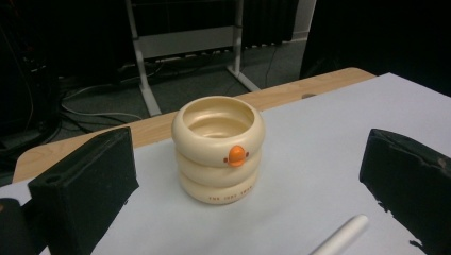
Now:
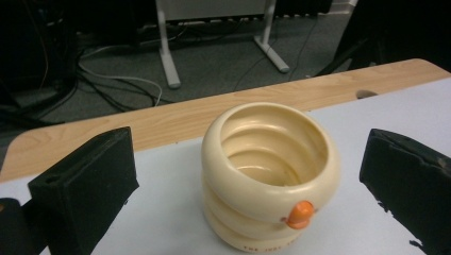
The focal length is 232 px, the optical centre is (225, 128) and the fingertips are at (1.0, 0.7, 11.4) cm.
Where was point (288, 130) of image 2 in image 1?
[231, 113]
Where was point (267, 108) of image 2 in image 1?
[215, 101]
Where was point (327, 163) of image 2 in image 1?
[253, 123]
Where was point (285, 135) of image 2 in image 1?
[231, 119]
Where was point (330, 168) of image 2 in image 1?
[254, 126]
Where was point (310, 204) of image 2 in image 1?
[241, 147]
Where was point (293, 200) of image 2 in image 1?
[229, 145]
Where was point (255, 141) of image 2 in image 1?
[213, 129]
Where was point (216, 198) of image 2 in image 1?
[184, 158]
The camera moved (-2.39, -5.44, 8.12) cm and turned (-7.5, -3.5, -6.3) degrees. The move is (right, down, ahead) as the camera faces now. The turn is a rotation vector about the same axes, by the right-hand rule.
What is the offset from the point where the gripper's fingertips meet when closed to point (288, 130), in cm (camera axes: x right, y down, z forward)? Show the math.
Match in image 1: (231, 113)
Lens distortion: small
Without the rotation = (231, 113) rotated by (7.5, 3.5, 6.3) degrees = (249, 84)
Shift in y = 84 − 130 = -46 px
Pixels from centre = 84 − 128 = -44 px
Depth = (focal length × move down − pixels from centre × move ahead) ÷ shift = (232 × (-5.44) − (-44) × 8.12) ÷ (-46) = (-1262.08 − (-357.28)) ÷ (-46) = -904.8 ÷ (-46) = 19.7 cm
Right of the camera = (x − centre x) × depth ÷ focal length = (288 − 225) × 19.7 ÷ 232 = 5.3 cm
Down from the camera = (y − centre y) × depth ÷ focal length = (130 − 128) × 19.7 ÷ 232 = 0.2 cm
From the fingertips = (right, down, depth) − fingertips = (5.3, 0.2, 19.7) − (1.0, 0.7, 11.4) = (4.3, -0.5, 8.3) cm
If I closed now, would that point be between the fingertips? no
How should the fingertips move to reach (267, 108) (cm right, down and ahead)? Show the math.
Match in image 1: (215, 101)
Lens distortion: small
Without the rotation = (215, 101) rotated by (7.5, 3.5, 6.3) degrees = (234, 69)
Shift in y = 69 − 108 = -39 px
Pixels from centre = 69 − 128 = -59 px
Depth = (focal length × move down − pixels from centre × move ahead) ÷ shift = (232 × (-5.44) − (-59) × 8.12) ÷ (-39) = (-1262.08 − (-479.08)) ÷ (-39) = -783 ÷ (-39) = 20.1 cm
Right of the camera = (x − centre x) × depth ÷ focal length = (267 − 225) × 20.1 ÷ 232 = 3.6 cm
Down from the camera = (y − centre y) × depth ÷ focal length = (108 − 128) × 20.1 ÷ 232 = -1.7 cm
From the fingertips = (right, down, depth) − fingertips = (3.6, -1.7, 20.1) − (1.0, 0.7, 11.4) = (2.6, -2.4, 8.7) cm
If I closed now, would that point be between the fingertips? no
